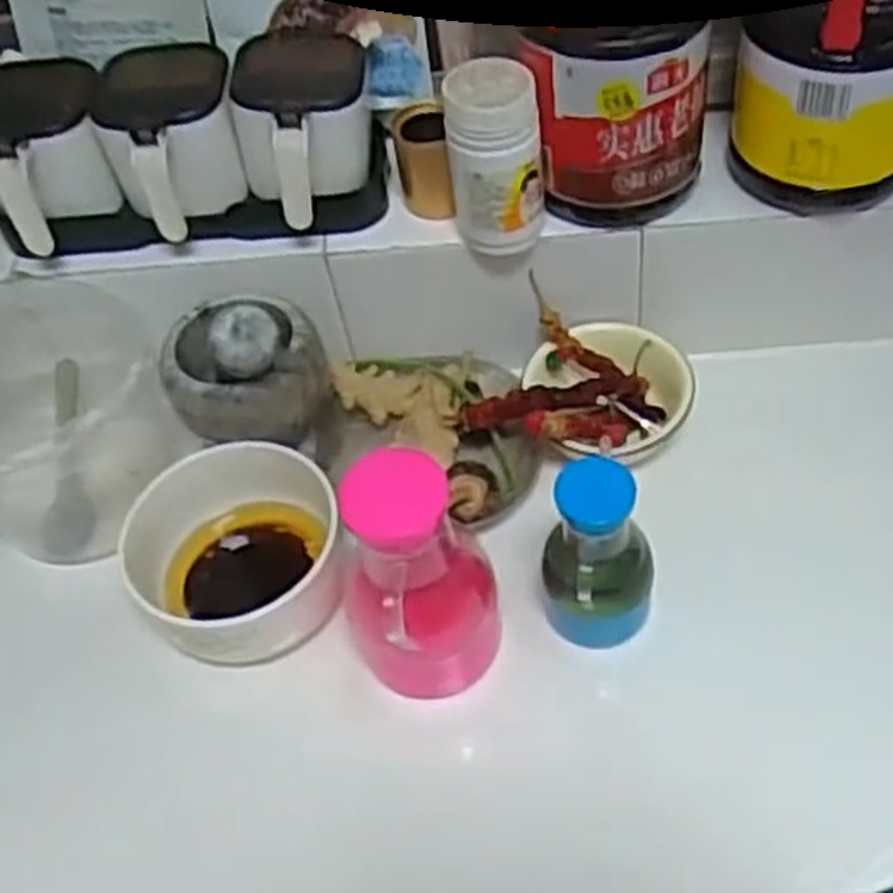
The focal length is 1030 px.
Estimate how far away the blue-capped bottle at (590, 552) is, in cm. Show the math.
Endpoints: (597, 456), (597, 649)
Real size ~ 10.7 cm
Size in pixels = 649 - 456 = 193 px
Depth = focal length * real size / size in pixels = 1030 * 10.7 / 193 = 57.1 cm
